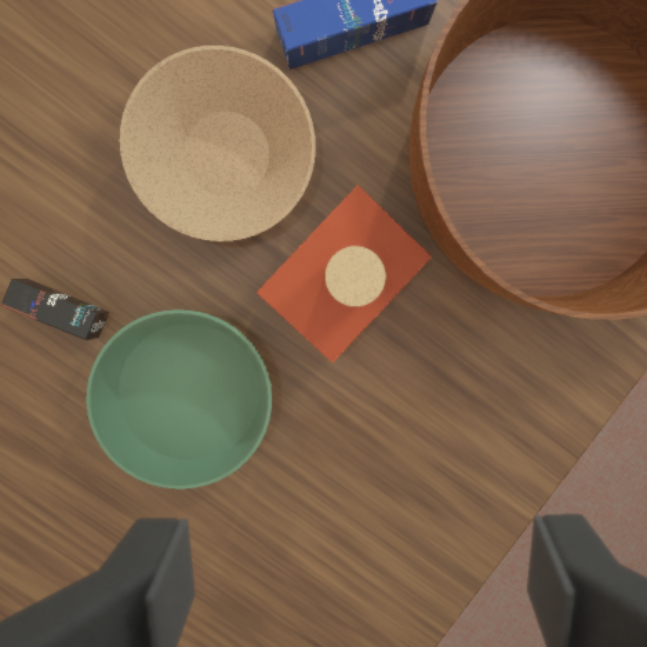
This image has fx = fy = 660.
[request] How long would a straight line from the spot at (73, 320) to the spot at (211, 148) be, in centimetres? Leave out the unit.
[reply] 13.0
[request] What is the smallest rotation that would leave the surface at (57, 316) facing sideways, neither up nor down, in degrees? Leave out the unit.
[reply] 90
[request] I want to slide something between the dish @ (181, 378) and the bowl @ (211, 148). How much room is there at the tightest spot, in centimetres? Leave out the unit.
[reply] 4.1
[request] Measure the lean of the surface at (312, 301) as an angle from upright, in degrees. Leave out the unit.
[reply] 90
